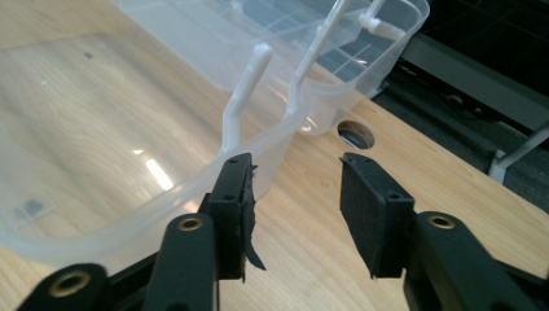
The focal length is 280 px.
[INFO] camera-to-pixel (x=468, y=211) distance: 0.31m
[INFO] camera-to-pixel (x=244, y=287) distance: 0.20m
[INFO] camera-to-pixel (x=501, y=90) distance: 1.28m
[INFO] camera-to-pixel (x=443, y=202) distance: 0.31m
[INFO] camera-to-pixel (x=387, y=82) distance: 1.77m
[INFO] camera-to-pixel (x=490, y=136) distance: 1.63m
